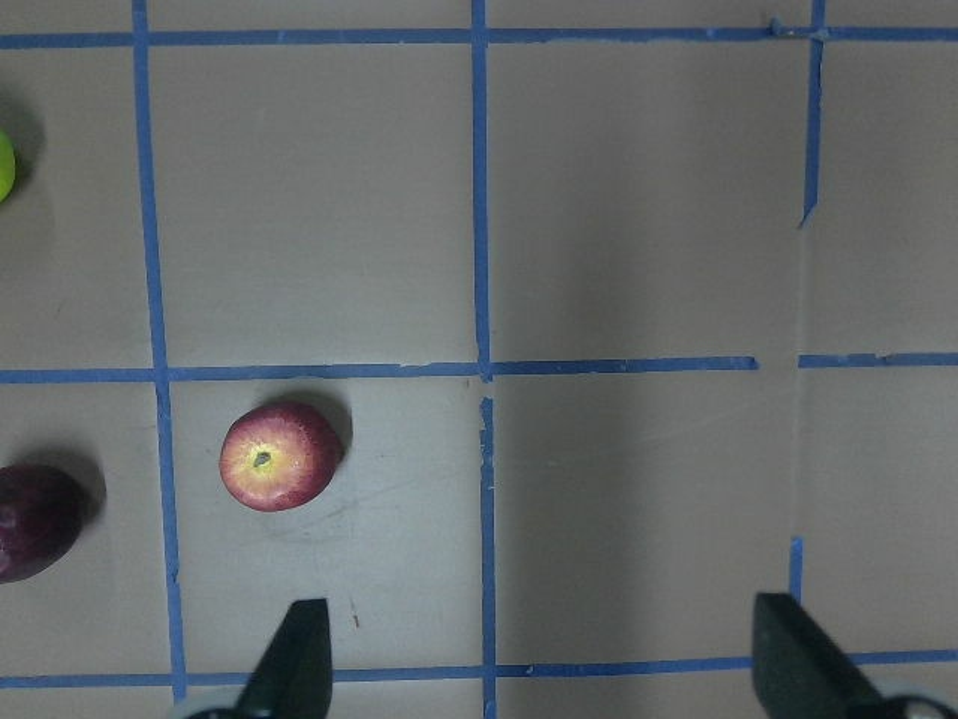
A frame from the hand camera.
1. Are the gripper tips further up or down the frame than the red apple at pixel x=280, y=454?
In the frame, the gripper tips appear further down.
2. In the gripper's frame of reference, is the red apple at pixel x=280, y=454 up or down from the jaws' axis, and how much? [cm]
Move the gripper 3.7 centimeters down.
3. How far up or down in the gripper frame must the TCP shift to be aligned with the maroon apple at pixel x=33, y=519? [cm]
Shift 8.0 centimeters down.
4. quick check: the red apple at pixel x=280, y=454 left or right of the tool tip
The red apple at pixel x=280, y=454? left.
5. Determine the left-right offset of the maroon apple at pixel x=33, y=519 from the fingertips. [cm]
Close to 31.4 centimeters to the left.
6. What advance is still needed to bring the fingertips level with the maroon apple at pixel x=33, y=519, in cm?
29.0 centimeters more.
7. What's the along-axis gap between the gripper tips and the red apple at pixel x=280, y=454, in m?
0.294 meters more.
